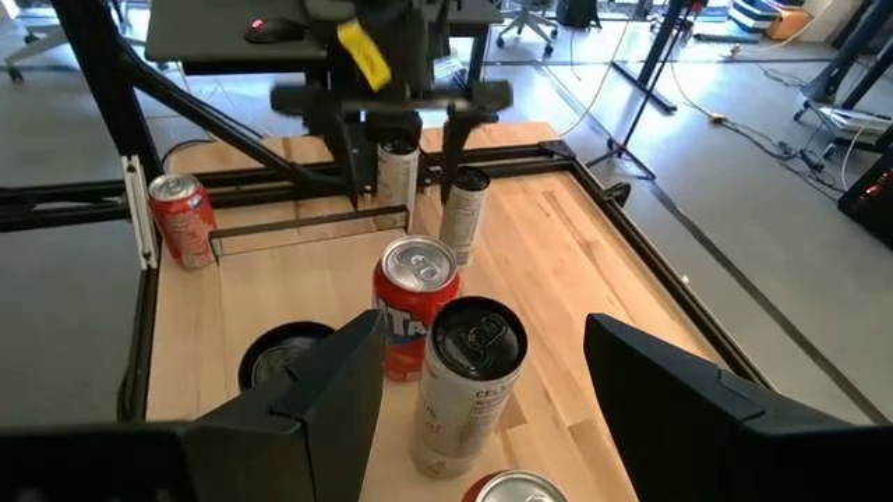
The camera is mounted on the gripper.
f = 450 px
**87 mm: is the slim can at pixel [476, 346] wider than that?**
no

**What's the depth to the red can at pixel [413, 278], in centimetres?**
The red can at pixel [413, 278] sits about 32.0 cm away.

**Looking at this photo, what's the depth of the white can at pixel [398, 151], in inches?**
Estimated at 24.6 in.

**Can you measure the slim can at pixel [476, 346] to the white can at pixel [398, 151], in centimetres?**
Somewhere around 43.2 cm.

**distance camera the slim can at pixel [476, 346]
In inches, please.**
The slim can at pixel [476, 346] sits about 9.8 in away.

